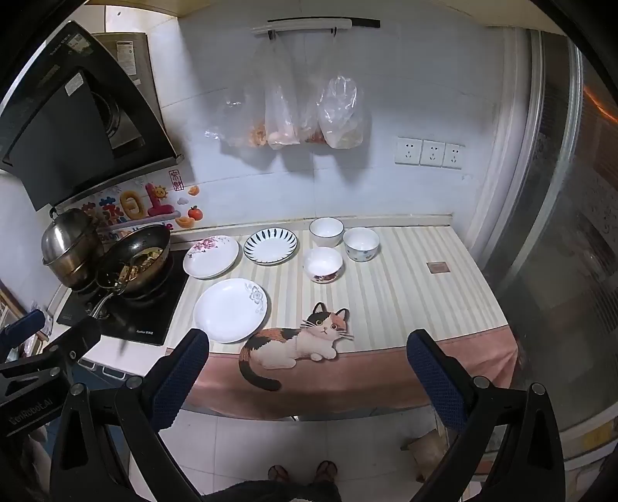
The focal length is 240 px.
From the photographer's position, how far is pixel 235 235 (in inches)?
34.73

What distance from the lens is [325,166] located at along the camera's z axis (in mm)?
712

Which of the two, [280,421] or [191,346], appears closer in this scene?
[191,346]

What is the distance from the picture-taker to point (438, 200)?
785mm

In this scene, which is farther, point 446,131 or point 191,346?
point 446,131

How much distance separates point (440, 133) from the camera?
60.3 cm

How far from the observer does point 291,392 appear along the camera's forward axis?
0.475 m

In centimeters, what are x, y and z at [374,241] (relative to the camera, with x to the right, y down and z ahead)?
(20.7, -6.5, 72.6)

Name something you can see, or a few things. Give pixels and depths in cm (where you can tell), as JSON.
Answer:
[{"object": "blue-patterned bowl", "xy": [361, 244], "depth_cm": 74.7}, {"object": "pink-flowered plate", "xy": [210, 256], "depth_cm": 81.0}, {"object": "refrigerator", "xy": [559, 231]}, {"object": "red-patterned bowl", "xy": [322, 265], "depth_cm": 71.3}, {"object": "white bowl", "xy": [326, 231], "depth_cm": 80.0}, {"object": "grey flower", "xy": [230, 310], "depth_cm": 63.7}]

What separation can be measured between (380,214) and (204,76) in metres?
0.749

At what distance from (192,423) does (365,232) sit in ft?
4.316

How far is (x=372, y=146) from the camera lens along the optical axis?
0.658m

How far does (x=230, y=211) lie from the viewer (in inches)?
32.50

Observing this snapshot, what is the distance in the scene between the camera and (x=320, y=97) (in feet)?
1.567

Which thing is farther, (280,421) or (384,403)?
(280,421)

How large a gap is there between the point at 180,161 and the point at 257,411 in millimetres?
755

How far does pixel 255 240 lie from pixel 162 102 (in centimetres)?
58.5

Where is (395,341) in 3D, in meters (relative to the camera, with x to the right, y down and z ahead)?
(0.215, 0.195, 0.539)
